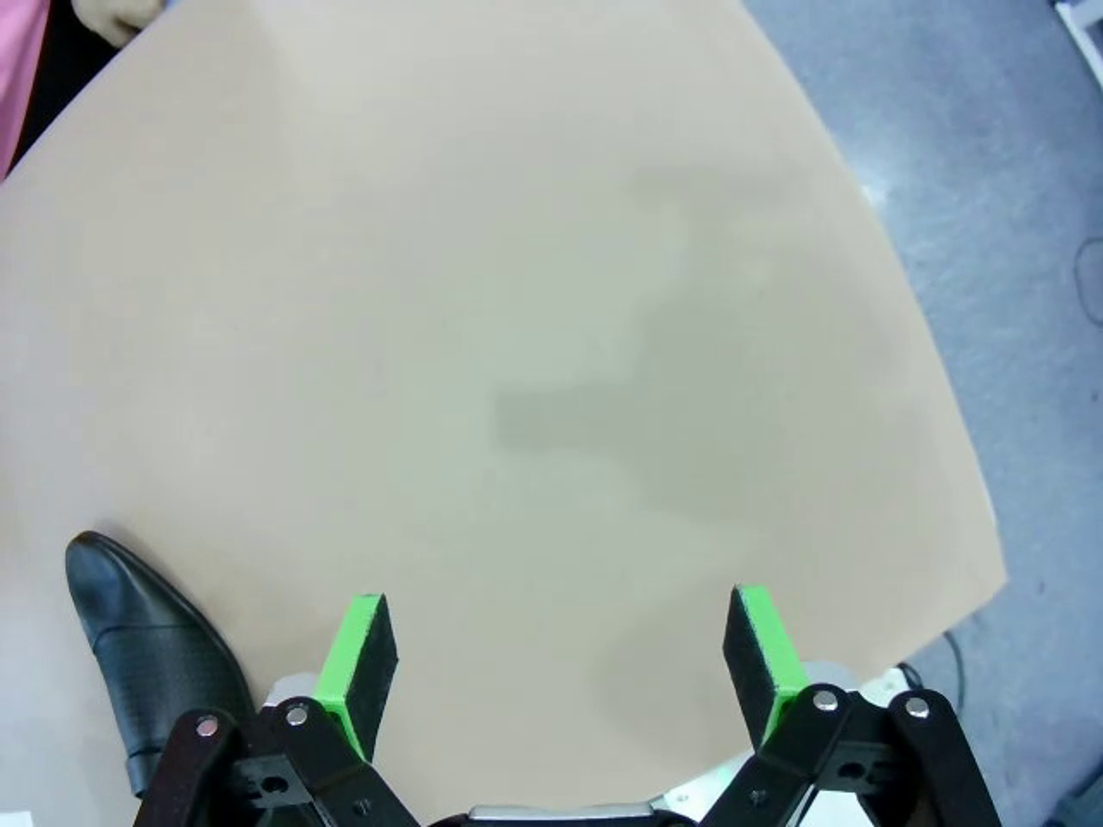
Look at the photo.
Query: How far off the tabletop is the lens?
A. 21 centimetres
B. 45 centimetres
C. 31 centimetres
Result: C
